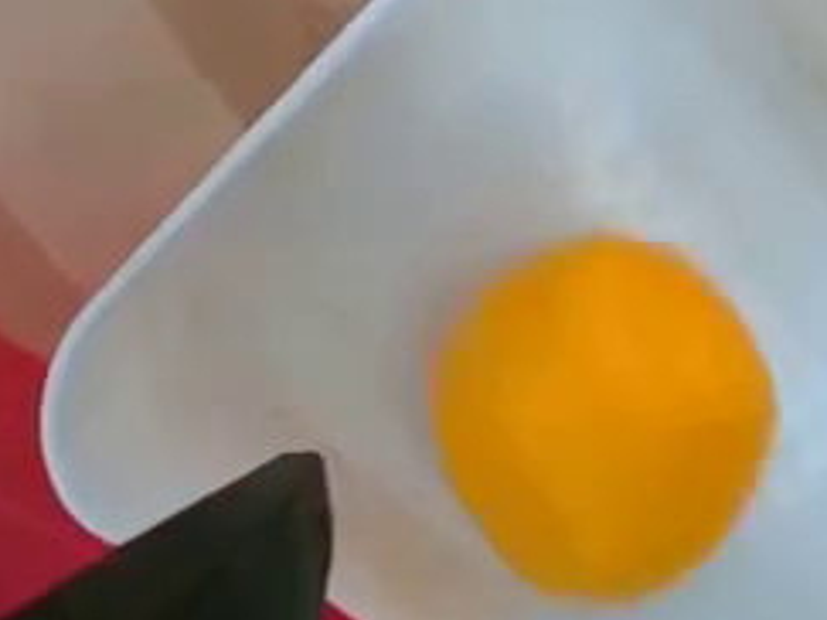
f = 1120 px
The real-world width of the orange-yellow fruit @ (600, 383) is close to 67 millimetres.
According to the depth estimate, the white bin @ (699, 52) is 225 millimetres from the camera.
